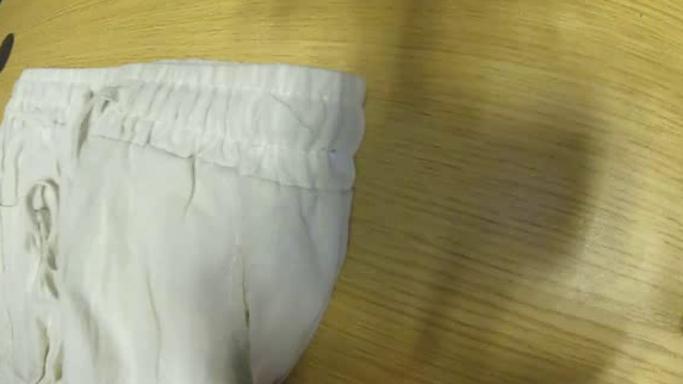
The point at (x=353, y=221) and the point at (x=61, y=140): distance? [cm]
18.9cm.
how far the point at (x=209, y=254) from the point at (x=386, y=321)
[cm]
7.2cm.
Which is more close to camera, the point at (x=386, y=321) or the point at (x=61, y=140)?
The point at (x=386, y=321).
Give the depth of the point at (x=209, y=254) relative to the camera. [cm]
13.6cm.
